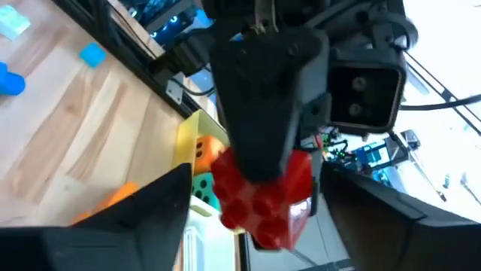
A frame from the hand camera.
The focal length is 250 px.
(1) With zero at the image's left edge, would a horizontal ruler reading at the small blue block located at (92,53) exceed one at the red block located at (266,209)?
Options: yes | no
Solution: no
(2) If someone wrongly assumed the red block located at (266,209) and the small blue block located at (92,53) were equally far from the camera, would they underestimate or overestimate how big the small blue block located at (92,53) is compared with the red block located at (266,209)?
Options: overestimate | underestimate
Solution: underestimate
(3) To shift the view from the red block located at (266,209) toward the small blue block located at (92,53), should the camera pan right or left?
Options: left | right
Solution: left
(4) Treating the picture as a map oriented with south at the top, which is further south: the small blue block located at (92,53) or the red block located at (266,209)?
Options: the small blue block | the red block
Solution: the small blue block
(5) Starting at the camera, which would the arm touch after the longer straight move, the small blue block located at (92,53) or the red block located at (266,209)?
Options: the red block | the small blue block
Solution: the small blue block
